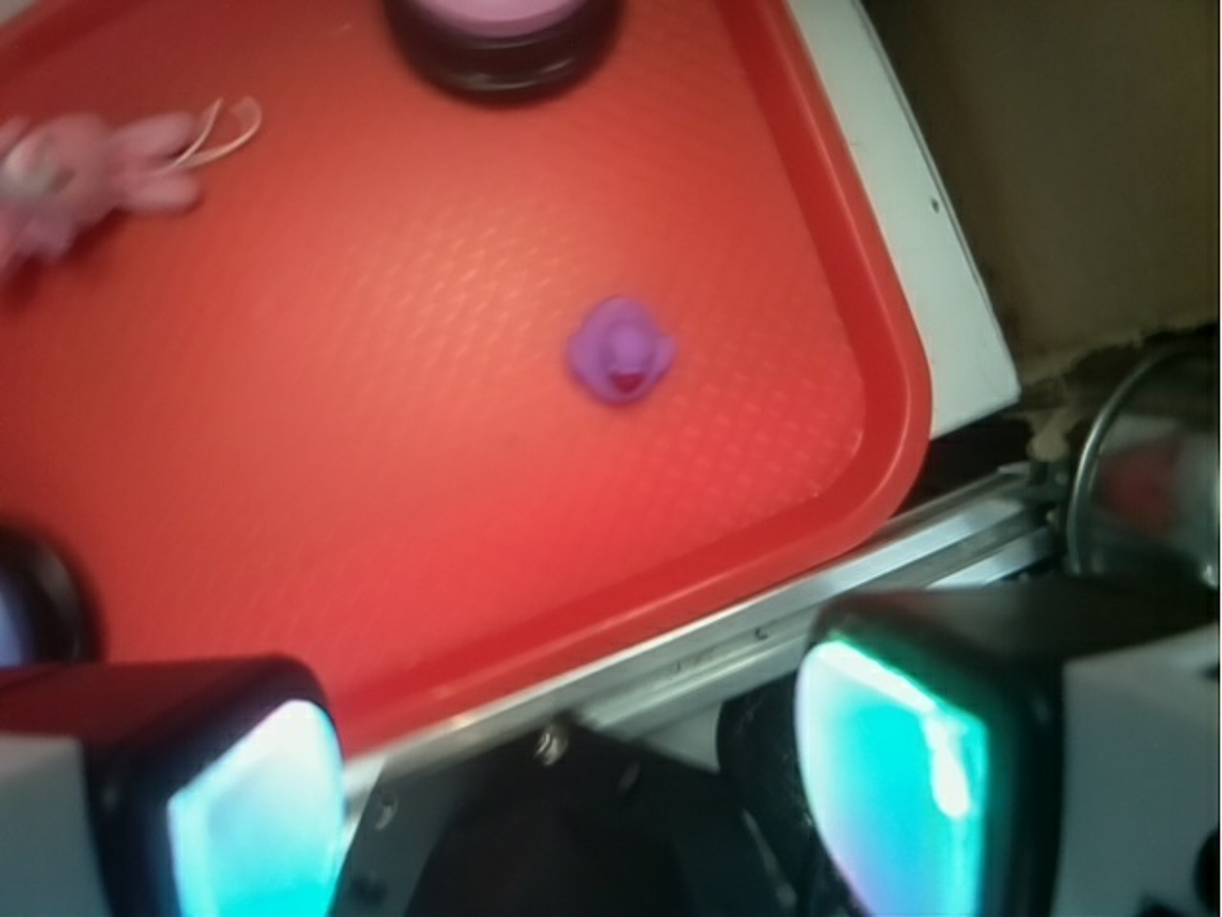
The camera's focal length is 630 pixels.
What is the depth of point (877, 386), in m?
0.242
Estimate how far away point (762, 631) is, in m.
0.230
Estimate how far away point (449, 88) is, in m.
0.242
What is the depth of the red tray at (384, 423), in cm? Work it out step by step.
True size ≈ 23.0 cm
Edges: (464, 104), (464, 709)
Size in pixels = 709 - 104 = 605 px
Depth = focal length × true size / size in pixels = 630 × 23.0 / 605 = 24.0 cm
